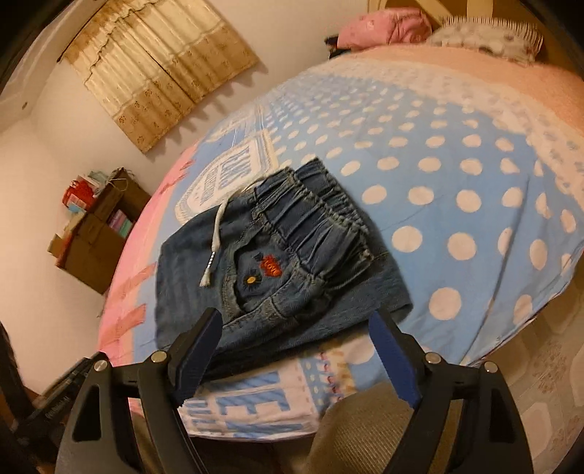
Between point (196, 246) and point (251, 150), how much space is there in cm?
40.0

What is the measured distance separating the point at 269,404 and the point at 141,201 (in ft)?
8.402

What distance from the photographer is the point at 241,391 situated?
0.216 m

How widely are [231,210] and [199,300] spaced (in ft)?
0.371

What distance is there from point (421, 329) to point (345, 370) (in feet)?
0.256

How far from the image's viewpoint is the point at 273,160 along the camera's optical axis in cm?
46.7

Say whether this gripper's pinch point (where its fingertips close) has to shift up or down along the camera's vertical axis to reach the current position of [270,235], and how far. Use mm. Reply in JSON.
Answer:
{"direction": "up", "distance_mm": 53}

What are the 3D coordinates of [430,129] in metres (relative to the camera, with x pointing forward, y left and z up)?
(0.275, -0.221, 0.197)

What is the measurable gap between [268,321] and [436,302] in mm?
150

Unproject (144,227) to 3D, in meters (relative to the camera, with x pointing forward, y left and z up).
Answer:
(0.643, 0.513, 0.080)

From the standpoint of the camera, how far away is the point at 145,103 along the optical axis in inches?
57.37

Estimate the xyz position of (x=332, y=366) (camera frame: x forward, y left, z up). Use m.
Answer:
(0.189, -0.036, -0.109)

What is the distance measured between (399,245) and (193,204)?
20.67 inches

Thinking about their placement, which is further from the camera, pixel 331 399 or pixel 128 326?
pixel 128 326

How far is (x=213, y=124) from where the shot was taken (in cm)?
191.1

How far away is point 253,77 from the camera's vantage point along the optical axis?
1.639 m

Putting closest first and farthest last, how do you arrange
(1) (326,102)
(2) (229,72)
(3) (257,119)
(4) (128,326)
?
(4) (128,326)
(1) (326,102)
(3) (257,119)
(2) (229,72)

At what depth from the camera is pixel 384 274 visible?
0.196 m

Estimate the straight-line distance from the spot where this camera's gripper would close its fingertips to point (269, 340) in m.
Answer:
0.084

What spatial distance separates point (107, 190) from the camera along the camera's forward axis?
5.138 ft

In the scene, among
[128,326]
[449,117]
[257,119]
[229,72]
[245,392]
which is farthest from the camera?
[229,72]

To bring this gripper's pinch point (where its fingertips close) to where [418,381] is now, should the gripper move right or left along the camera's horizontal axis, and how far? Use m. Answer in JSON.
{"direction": "right", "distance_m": 0.040}

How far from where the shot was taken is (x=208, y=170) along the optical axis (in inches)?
26.00

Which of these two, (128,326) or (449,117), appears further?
(128,326)

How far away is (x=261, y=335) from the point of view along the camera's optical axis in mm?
194

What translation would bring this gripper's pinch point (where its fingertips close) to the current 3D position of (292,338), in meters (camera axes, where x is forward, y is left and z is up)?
(0.070, 0.003, -0.046)
